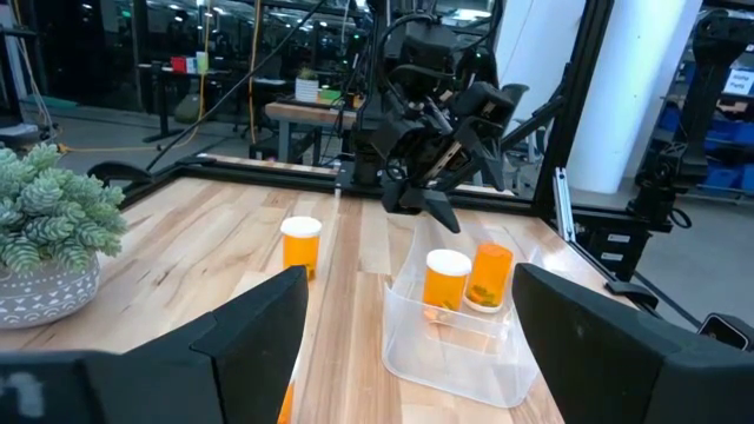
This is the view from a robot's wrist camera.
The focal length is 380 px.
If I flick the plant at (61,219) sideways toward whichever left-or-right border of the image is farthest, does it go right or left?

right

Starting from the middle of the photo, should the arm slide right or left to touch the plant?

left

